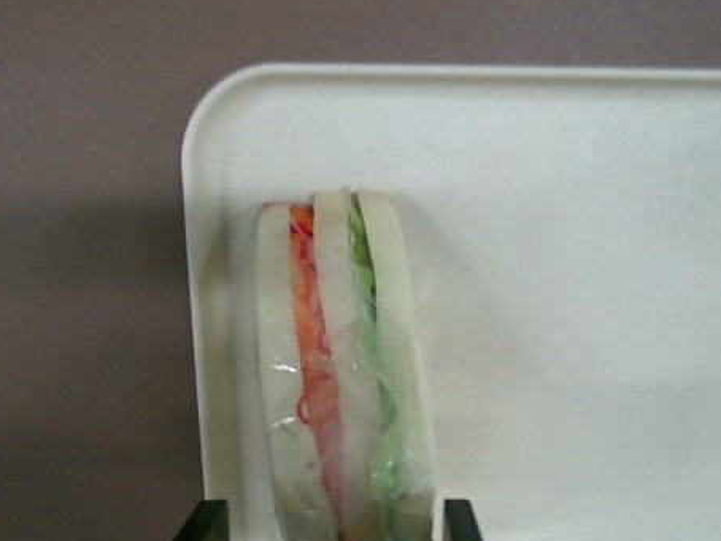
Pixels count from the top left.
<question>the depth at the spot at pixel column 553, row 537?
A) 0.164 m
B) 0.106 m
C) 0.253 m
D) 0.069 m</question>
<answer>C) 0.253 m</answer>
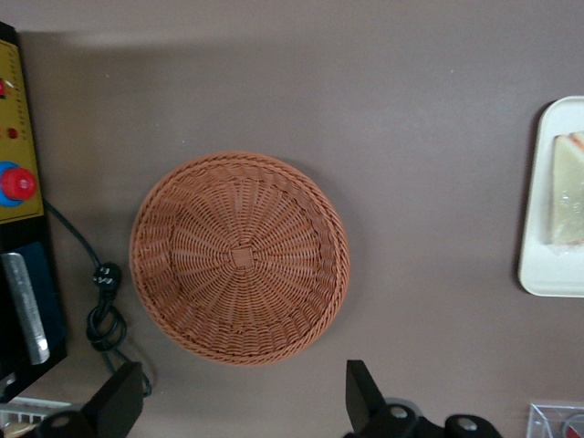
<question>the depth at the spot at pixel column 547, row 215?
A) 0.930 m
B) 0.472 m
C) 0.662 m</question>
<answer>B) 0.472 m</answer>
